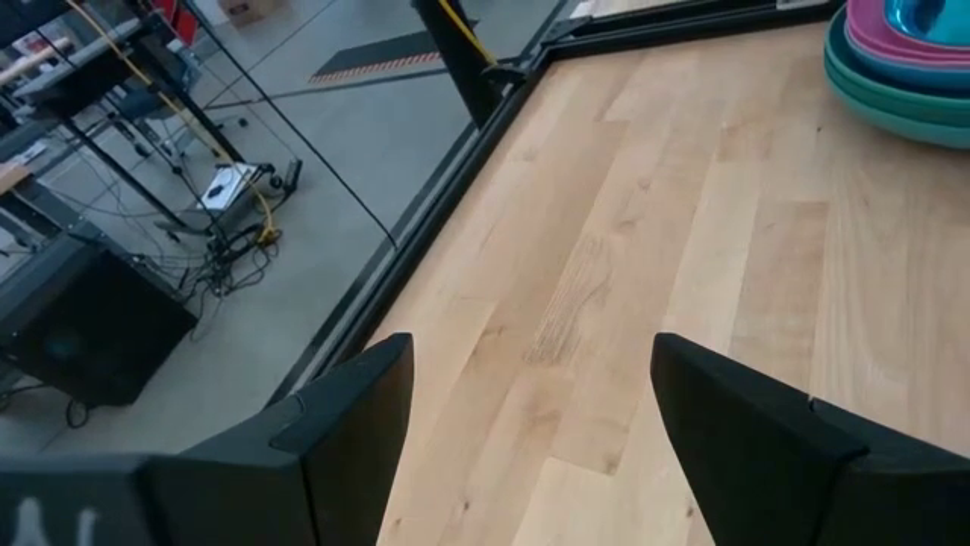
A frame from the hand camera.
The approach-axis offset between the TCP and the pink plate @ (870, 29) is 323 mm.
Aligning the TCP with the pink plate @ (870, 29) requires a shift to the right.
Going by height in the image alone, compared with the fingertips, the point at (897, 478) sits lower.
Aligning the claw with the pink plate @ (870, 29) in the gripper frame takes 283 mm right and 108 mm up.
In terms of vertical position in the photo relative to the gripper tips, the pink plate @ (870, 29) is further up.
